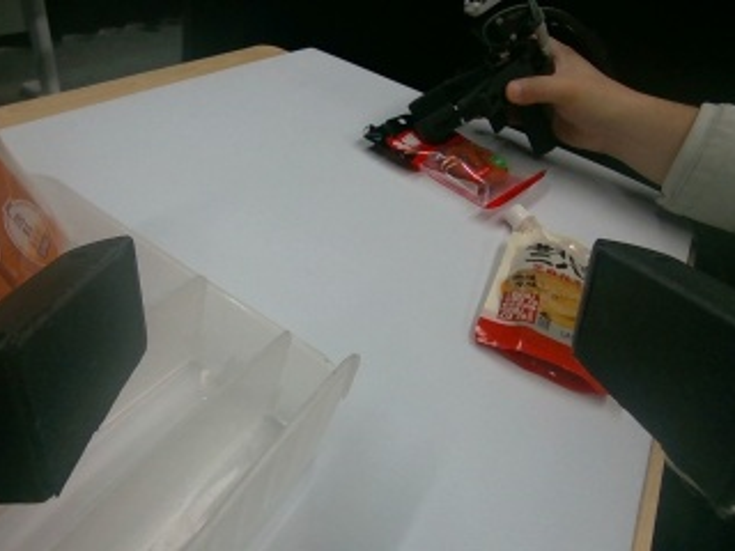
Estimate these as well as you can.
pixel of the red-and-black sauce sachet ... 460,166
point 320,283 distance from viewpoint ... 0.331 meters
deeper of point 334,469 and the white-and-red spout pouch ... the white-and-red spout pouch
